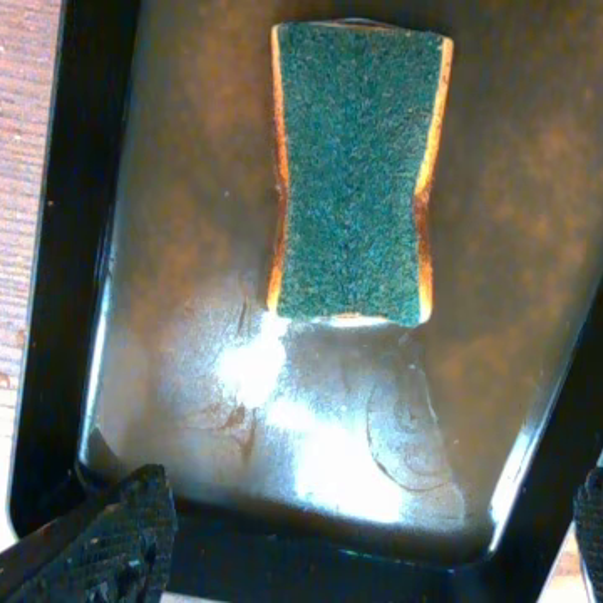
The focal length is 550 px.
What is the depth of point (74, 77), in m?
0.146
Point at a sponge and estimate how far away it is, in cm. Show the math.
Position in the image: (359, 69)
Edge pixels: (278, 168), (432, 176)
Span in pixels = sqrt((432 - 278)**2 + (176 - 168)**2) = 154 px
Real span ~ 4.5 cm
Distance from the camera = focal length * real span / span in pixels = 550 * 4.5 / 154 = 16.1 cm
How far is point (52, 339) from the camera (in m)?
0.171
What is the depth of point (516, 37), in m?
0.177
